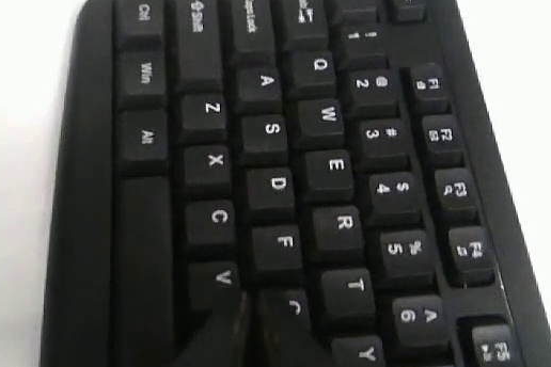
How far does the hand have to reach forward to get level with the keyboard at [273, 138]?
approx. 65 mm
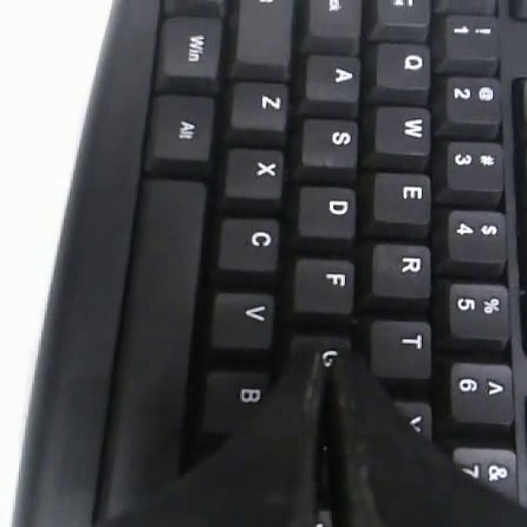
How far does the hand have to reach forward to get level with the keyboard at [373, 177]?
approx. 47 mm
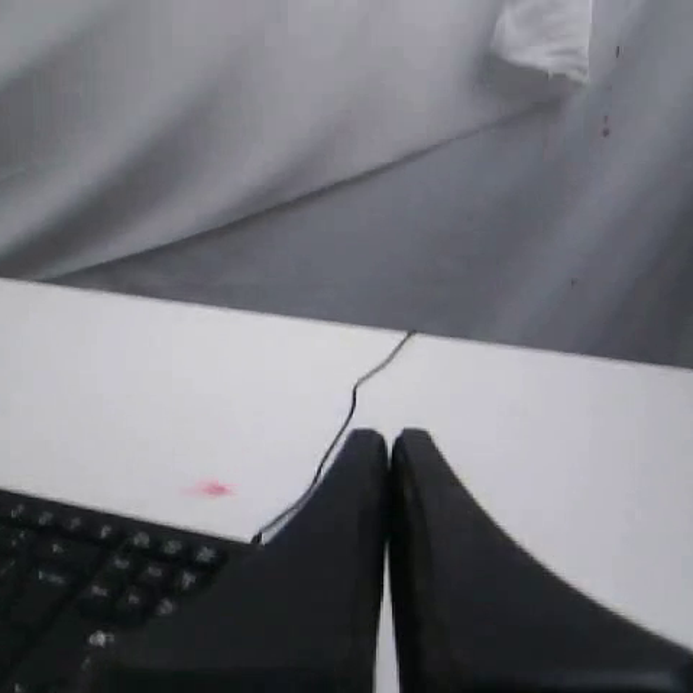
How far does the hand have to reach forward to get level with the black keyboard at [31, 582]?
approx. 195 mm
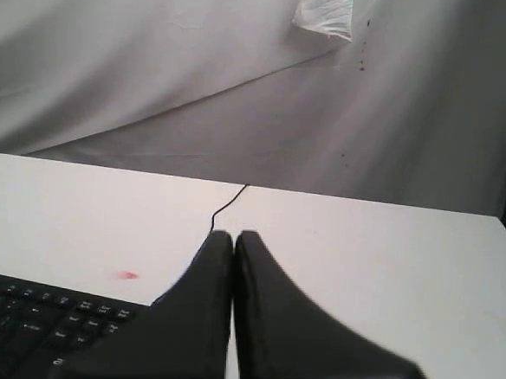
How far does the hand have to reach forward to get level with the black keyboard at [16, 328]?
approx. 195 mm
